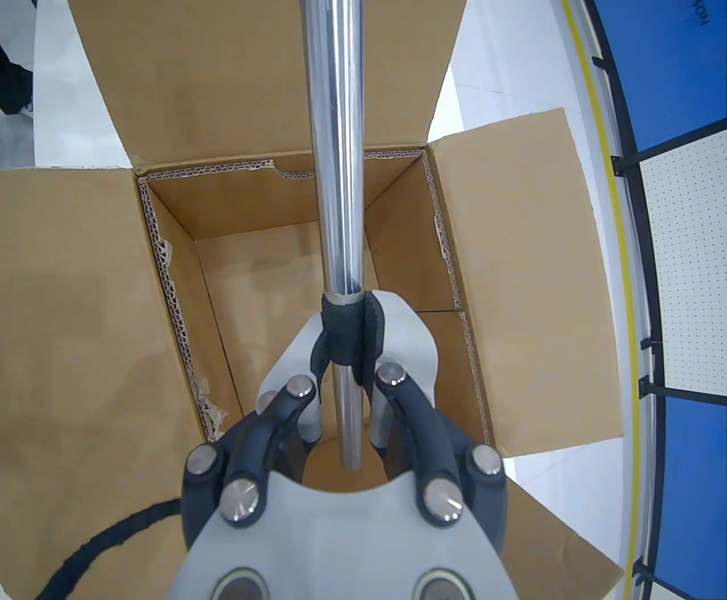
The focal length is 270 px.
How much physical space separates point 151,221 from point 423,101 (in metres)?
0.217

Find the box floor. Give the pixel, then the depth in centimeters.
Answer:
[267, 296], 33.9 centimeters

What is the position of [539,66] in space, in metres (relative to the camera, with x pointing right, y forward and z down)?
(1.120, 1.496, -1.450)

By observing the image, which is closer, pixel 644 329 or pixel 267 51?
pixel 267 51

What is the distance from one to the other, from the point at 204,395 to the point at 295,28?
236 mm

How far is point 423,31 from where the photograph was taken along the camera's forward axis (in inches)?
6.53

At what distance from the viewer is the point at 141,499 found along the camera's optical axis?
158 millimetres

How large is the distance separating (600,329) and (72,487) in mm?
393

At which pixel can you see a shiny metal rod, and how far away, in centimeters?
(336, 171), 8.6 centimeters

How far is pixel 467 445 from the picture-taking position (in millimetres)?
72

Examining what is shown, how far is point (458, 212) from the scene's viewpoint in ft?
0.802

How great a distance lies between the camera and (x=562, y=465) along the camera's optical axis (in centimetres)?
142.8

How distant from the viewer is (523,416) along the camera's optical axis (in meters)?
0.248

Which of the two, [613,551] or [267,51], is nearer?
[267,51]

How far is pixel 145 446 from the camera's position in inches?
6.42

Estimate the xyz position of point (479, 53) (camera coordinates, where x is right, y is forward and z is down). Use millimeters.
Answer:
(662, 1336, -1346)

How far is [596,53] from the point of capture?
1.682 m

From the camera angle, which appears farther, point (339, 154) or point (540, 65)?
point (540, 65)

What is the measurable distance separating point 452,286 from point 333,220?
0.606 feet
